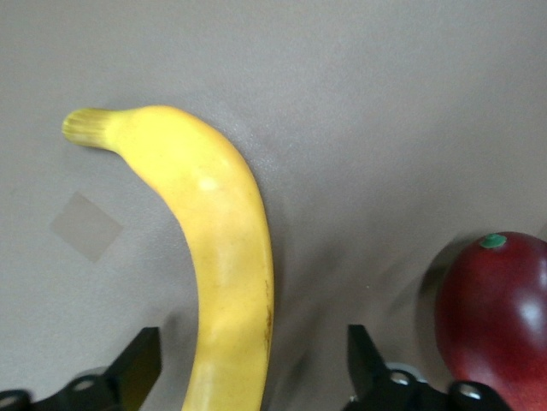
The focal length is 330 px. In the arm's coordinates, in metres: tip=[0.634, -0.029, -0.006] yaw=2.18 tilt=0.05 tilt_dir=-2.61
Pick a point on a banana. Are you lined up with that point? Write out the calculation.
Banana: pixel (222, 257)
Where the gripper would land: (255, 334)
Error right in the picture ≈ -0.009 m
Error up in the picture ≈ 0.045 m
Picture right, in the arm's axes = (cos(yaw), sin(yaw)) = (cos(2.18), sin(2.18)) = (-0.572, 0.820)
Picture up, in the arm's axes = (-sin(yaw), cos(yaw)) = (-0.820, -0.572)
Move = error right · picture right + error up · picture up = -0.009 · (-0.572, 0.820) + 0.045 · (-0.820, -0.572) = (-0.032, -0.033) m
Goal = tip + move = (0.634, -0.029) + (-0.032, -0.033) = (0.602, -0.062) m
Length of the move = √((-0.032)² + (-0.033)²) = 0.046 m
Lined up (within 0.02 m)? 0.046 ≥ 0.02, so no
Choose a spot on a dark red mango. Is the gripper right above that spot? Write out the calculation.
Dark red mango: pixel (496, 312)
Where the gripper would land: (255, 334)
Error right in the picture ≈ 0.093 m
Error up in the picture ≈ 0.023 m
Picture right, in the arm's axes = (cos(yaw), sin(yaw)) = (cos(2.18), sin(2.18)) = (-0.572, 0.820)
Picture up, in the arm's axes = (-sin(yaw), cos(yaw)) = (-0.820, -0.572)
Move = error right · picture right + error up · picture up = 0.093 · (-0.572, 0.820) + 0.023 · (-0.820, -0.572) = (-0.072, 0.063) m
Goal = tip + move = (0.634, -0.029) + (-0.072, 0.063) = (0.562, 0.034) m
Length of the move = √((-0.072)² + 0.063²) = 0.096 m
Lined up (within 0.02 m)? 0.096 ≥ 0.02, so no
